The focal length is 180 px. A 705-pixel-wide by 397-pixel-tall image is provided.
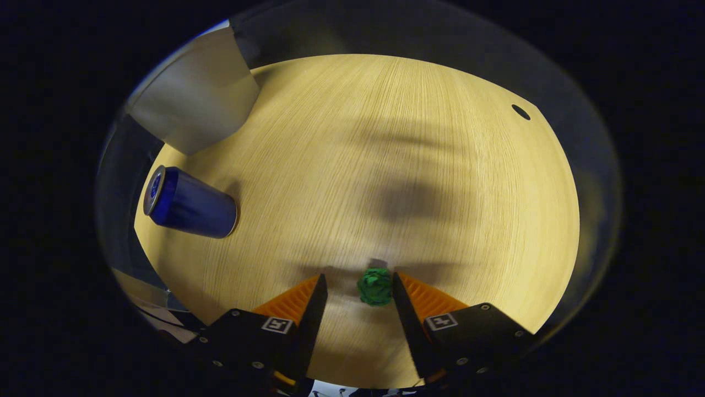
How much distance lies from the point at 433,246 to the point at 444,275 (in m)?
0.04

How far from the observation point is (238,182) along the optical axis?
193 millimetres

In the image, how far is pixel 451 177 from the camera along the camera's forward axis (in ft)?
0.57

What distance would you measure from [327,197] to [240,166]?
0.14 m

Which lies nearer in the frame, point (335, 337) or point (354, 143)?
point (335, 337)

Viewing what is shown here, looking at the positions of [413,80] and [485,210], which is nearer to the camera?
[485,210]

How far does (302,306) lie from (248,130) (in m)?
0.28

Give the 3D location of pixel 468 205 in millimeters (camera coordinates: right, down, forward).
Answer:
(124, 4, 161)

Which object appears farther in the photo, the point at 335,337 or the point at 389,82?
the point at 389,82

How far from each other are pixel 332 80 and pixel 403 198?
0.28 metres

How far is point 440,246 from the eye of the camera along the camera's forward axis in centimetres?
15.2

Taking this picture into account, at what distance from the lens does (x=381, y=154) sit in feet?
0.61

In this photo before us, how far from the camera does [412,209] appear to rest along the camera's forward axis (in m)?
0.17

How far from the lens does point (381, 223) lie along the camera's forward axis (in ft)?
0.54

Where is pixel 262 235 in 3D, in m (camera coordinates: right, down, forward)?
(-0.096, 0.039, 0.169)

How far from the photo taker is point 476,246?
0.483 ft

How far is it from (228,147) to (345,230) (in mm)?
236

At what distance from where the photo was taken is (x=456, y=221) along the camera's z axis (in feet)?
0.52

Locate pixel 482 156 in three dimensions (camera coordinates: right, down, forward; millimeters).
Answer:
(169, -69, 178)

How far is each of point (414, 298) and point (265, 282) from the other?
5.77 inches

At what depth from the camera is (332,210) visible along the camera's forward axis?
6.75 inches
